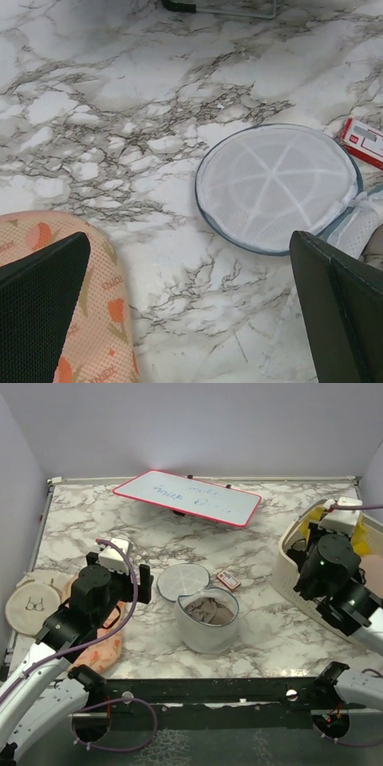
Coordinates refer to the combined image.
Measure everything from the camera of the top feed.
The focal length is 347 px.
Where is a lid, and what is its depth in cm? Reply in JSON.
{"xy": [277, 185], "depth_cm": 33.9}
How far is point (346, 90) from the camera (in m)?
0.44
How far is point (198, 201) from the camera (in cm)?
36.0
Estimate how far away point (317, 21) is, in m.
0.47
